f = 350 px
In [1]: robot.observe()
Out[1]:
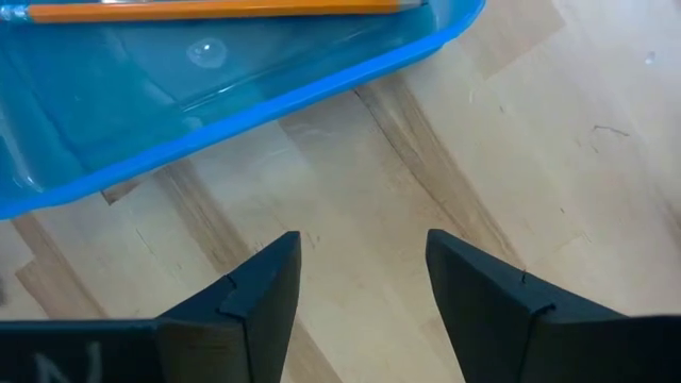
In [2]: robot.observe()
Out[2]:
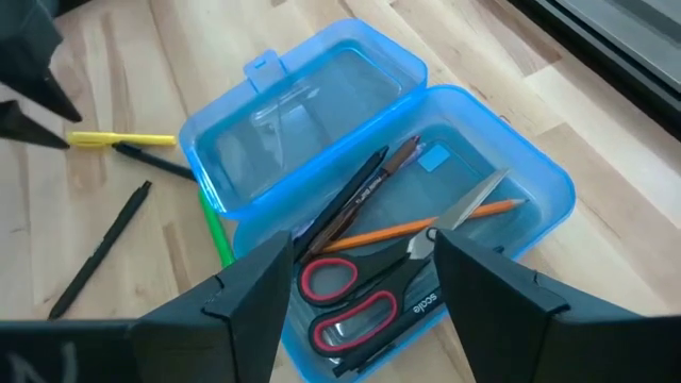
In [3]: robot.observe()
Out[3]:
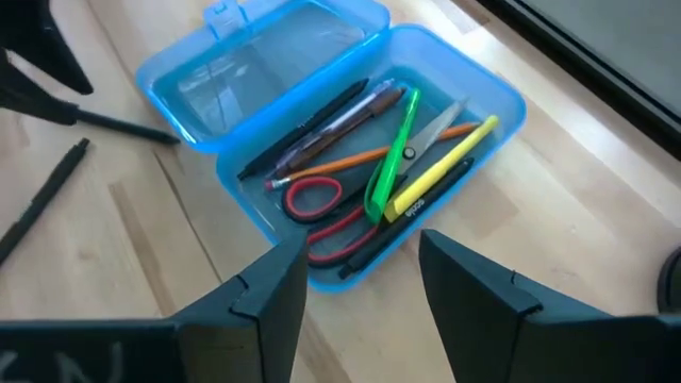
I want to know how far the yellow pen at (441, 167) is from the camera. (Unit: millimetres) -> 261
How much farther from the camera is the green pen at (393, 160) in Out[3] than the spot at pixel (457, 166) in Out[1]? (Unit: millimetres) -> 105
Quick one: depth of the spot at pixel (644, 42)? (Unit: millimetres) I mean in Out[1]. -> 154
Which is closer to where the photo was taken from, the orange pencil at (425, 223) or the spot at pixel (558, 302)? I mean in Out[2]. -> spot at pixel (558, 302)
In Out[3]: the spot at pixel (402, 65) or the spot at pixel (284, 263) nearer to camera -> spot at pixel (284, 263)
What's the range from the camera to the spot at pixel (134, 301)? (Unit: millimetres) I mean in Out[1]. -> 162
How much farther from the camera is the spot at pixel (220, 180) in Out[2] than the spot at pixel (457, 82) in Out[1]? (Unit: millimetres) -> 161
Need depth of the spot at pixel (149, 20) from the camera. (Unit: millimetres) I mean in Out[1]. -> 155
